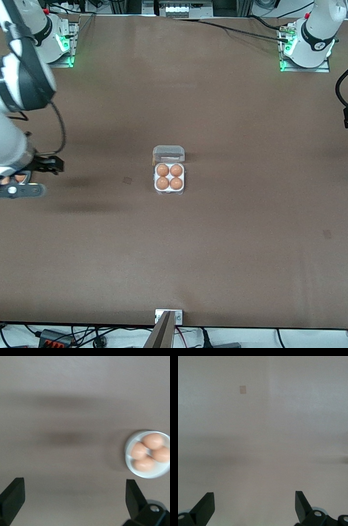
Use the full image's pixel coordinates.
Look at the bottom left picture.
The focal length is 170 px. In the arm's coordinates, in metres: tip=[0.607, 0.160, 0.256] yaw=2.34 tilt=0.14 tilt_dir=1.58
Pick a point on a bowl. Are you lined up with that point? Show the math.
Bowl: at (151, 453)
Spot straight below the gripper: (71, 422)
Offset right in the image ≈ 0.194 m
Offset up in the image ≈ -0.085 m
Image right, in the arm's axes = (cos(yaw), sin(yaw)) = (cos(2.34), sin(2.34)) = (-0.696, 0.718)
Image up, in the arm's axes = (-sin(yaw), cos(yaw)) = (-0.718, -0.696)
Move = offset right × image right + offset up × image up = 0.194 × (-0.696, 0.718) + (-0.085) × (-0.718, -0.696) = (-0.074, 0.198) m
Goal = tip + move = (0.607, 0.160) + (-0.074, 0.198) = (0.533, 0.358) m
Length of the move = √((-0.074)² + 0.198²) = 0.211 m
Lined up (within 0.02 m)? 0.211 ≥ 0.02, so no
